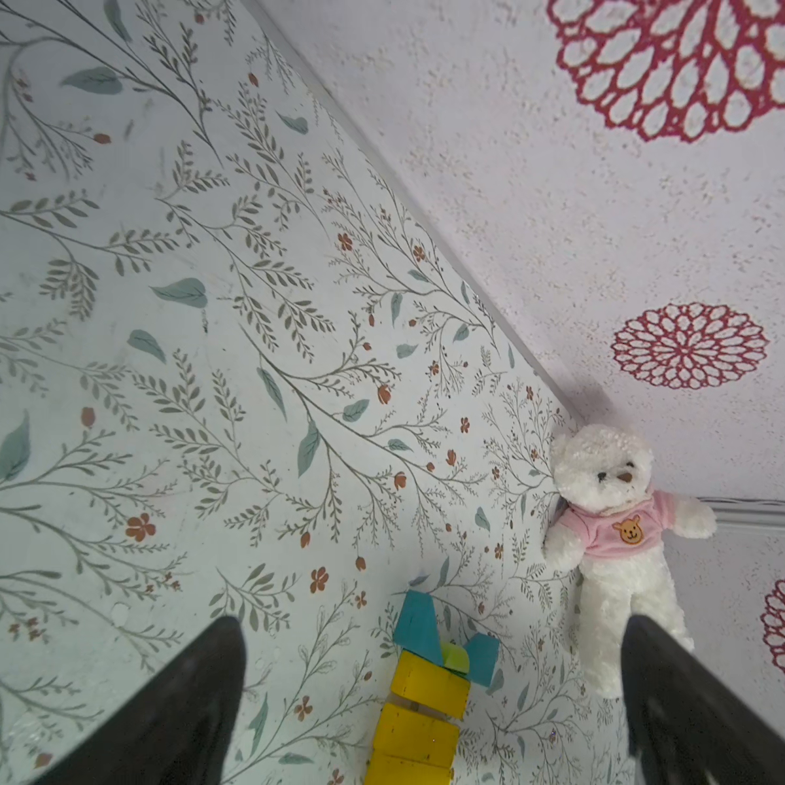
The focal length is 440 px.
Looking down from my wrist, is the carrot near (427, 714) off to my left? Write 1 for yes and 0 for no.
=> 1
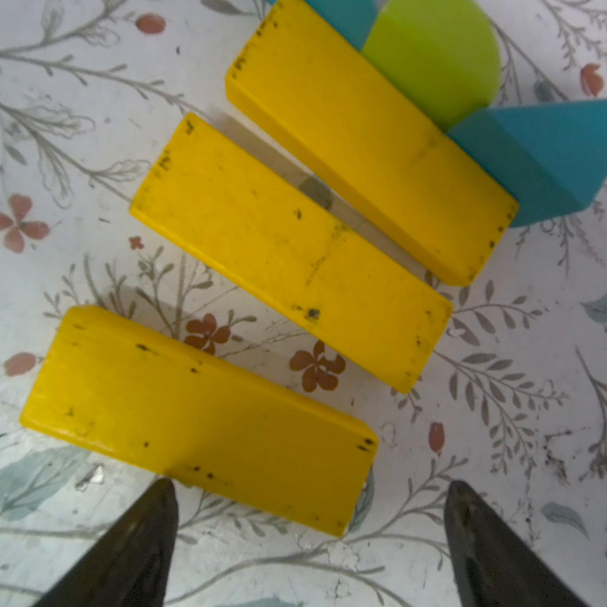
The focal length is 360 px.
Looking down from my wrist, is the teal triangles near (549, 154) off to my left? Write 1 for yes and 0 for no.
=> 0
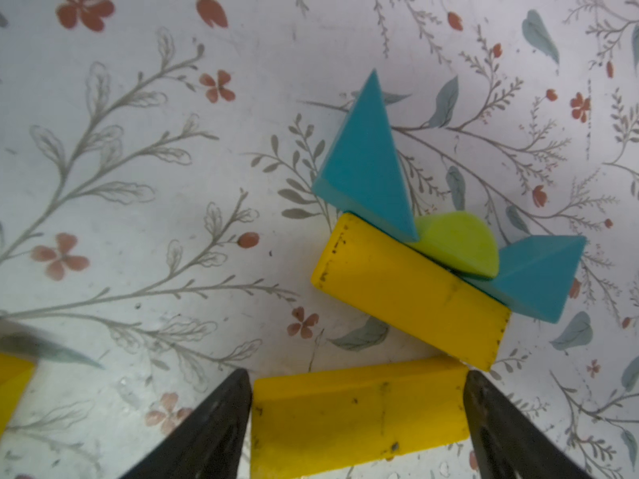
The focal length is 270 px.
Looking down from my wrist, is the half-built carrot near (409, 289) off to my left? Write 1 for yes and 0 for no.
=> 0
